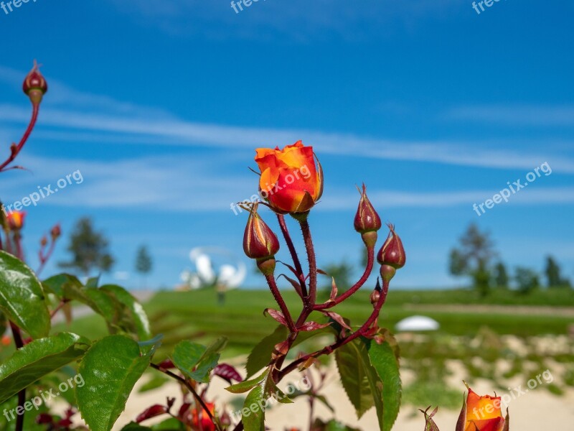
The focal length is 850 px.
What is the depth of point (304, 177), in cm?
44.7
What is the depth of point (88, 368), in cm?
44.4
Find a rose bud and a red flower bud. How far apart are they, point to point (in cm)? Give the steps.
Rose bud: pixel (290, 177), depth ≈ 44.5 cm
Red flower bud: pixel (259, 238), depth ≈ 44.2 cm
Gap in the image plane ≈ 3.5 cm
Depth gap = 44.5 − 44.2 = 0.3 cm
Distance = √(gap in the image plane² + depth gap²) = √(3.5² + 0.3²) = 3.5 cm
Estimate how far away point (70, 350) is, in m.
0.465
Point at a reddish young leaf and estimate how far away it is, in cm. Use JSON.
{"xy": [312, 326], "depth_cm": 44.9}
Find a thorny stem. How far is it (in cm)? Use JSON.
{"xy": [345, 339], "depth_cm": 46.2}
